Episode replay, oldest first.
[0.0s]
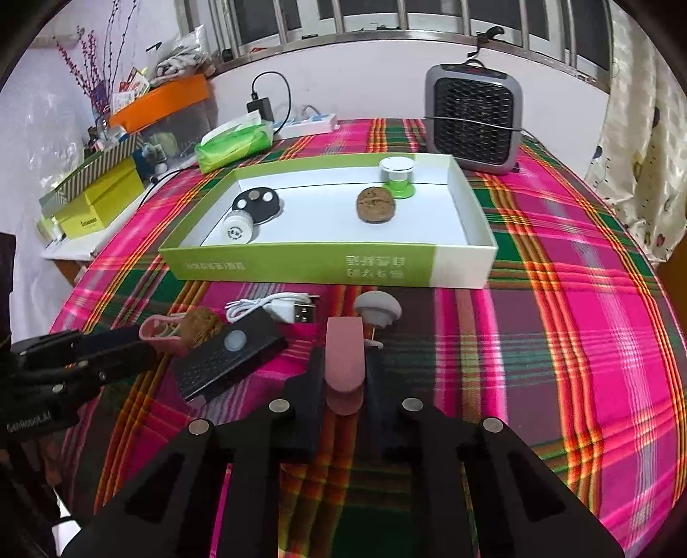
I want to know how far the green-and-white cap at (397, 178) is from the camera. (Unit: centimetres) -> About 22.4 centimeters
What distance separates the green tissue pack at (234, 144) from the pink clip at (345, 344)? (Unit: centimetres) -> About 41.9 centimeters
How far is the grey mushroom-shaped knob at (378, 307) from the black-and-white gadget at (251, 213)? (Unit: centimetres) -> About 15.4 centimeters
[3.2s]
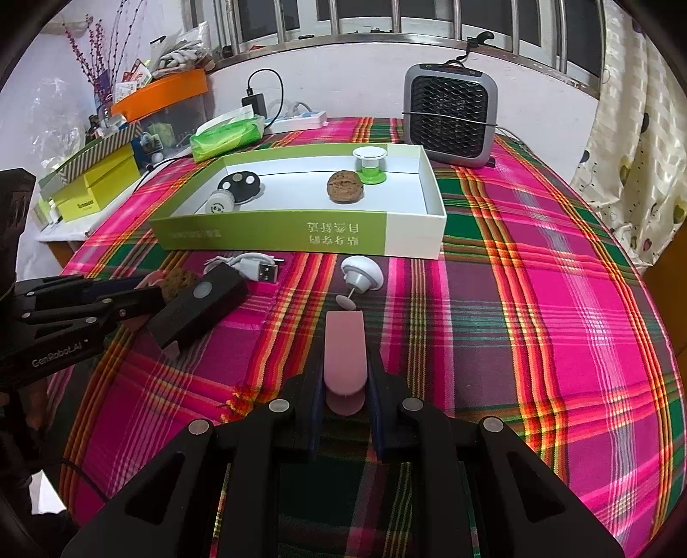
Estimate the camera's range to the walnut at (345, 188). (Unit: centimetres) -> About 21.2 centimeters
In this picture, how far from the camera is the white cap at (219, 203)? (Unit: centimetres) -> About 21.3 centimeters
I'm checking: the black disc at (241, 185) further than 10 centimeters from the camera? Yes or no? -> Yes
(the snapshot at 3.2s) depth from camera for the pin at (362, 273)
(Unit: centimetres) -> About 14.5 centimeters
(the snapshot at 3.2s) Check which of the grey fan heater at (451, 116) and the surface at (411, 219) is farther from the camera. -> The grey fan heater at (451, 116)
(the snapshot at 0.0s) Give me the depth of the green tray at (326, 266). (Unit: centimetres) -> About 15.9 centimeters
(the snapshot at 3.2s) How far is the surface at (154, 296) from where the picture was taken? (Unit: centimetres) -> About 14.3 centimeters
